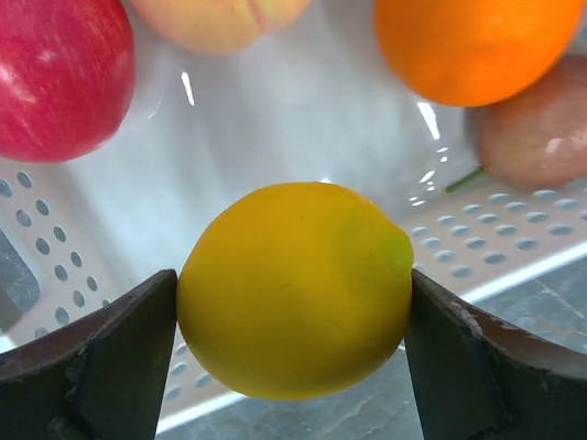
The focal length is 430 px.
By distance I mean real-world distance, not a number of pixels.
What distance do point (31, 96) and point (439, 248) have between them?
17.4 centimetres

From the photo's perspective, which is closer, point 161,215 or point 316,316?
point 316,316

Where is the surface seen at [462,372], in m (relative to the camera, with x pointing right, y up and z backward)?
(0.036, -0.032, -0.091)

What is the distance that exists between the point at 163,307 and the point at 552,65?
0.181 m

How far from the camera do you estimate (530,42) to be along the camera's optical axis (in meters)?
0.150

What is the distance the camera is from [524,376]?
66mm

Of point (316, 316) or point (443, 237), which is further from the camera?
point (443, 237)

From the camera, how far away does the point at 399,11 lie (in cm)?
15.9

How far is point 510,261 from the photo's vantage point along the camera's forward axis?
173 millimetres

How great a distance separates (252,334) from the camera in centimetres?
11.5

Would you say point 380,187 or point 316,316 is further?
point 380,187

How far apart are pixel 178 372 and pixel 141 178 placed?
3.85 inches

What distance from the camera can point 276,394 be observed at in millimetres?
121

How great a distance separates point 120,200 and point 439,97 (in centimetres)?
16.3

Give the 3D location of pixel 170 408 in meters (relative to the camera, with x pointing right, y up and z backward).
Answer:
(-0.051, -0.077, -0.175)

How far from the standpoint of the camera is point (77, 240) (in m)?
0.215

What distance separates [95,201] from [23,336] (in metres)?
0.081

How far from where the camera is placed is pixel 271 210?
126mm

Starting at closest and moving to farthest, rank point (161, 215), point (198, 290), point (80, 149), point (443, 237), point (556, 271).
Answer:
1. point (198, 290)
2. point (80, 149)
3. point (443, 237)
4. point (161, 215)
5. point (556, 271)

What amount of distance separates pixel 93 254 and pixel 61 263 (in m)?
0.026

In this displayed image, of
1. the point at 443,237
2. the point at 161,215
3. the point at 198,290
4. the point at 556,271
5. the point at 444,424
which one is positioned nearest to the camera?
the point at 444,424

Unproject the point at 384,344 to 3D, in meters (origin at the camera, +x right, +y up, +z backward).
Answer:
(0.026, -0.035, -0.121)

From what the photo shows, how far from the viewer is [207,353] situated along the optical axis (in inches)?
4.86
